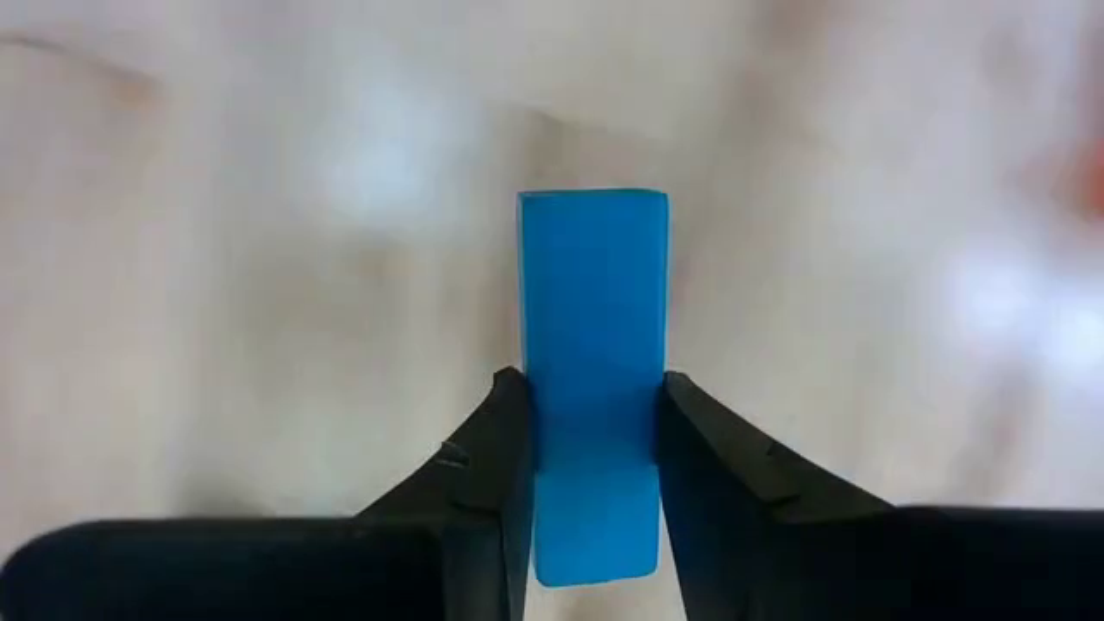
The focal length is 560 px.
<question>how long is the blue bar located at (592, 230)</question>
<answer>~7.2 cm</answer>
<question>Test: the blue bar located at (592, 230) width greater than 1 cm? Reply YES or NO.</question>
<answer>YES</answer>
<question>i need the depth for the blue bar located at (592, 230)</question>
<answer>~9.3 cm</answer>
